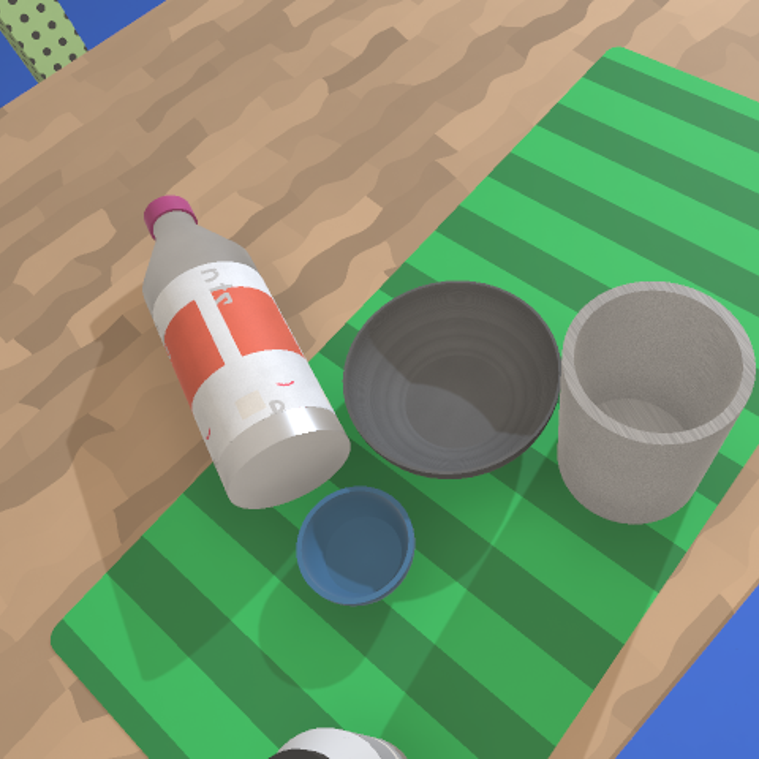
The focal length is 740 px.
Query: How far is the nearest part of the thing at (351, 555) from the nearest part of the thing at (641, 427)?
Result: 8.3 cm
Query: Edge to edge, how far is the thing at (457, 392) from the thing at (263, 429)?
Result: 0.6 cm
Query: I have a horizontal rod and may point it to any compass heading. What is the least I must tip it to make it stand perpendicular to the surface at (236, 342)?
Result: 79°
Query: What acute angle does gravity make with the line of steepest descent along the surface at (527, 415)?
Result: 52°
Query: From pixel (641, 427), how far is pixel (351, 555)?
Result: 16.9 cm
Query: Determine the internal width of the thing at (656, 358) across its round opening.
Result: 6.7 cm
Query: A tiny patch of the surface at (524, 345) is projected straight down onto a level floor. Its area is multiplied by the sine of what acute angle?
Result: 44°
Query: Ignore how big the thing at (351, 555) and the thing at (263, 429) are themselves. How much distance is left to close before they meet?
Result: 1.8 cm
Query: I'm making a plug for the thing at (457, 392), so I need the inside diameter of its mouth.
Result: 11.3 cm
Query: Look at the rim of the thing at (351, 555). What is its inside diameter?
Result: 5.4 cm
